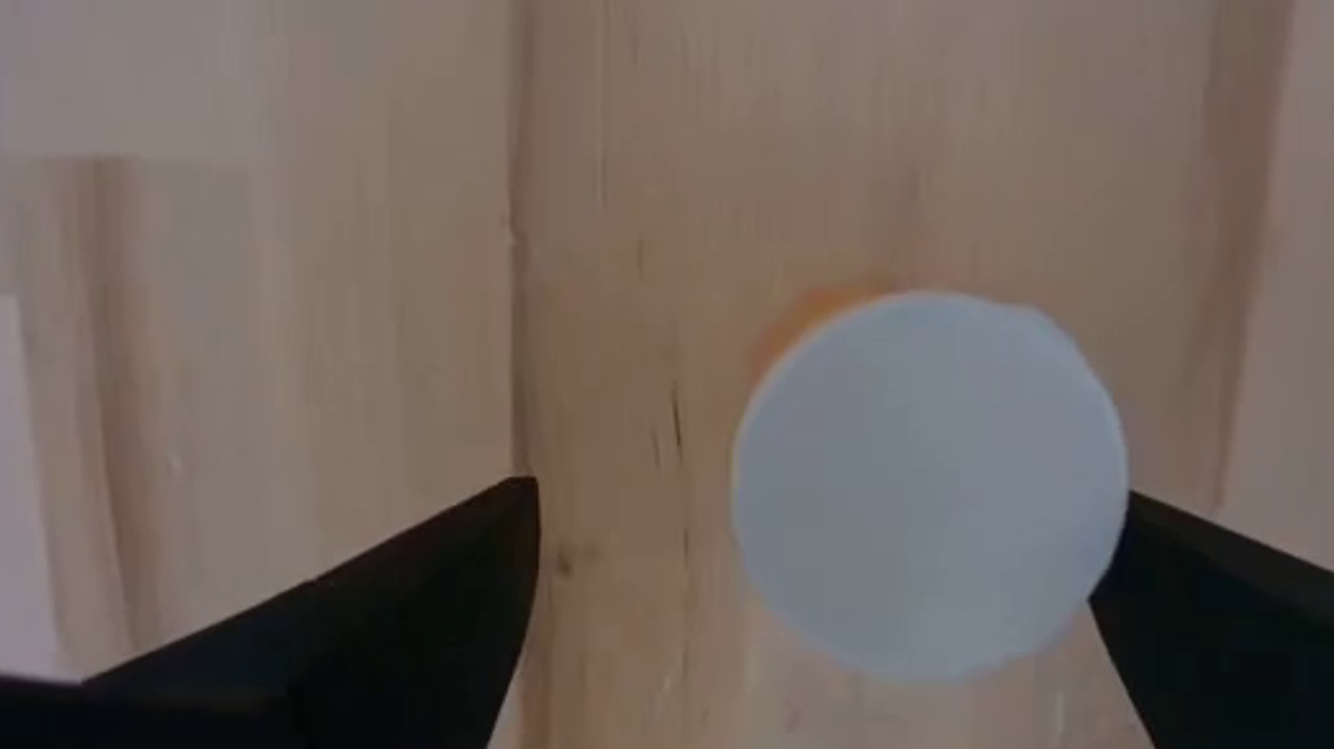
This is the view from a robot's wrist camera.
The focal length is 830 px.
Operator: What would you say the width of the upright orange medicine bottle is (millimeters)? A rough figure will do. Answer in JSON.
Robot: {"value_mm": 45}
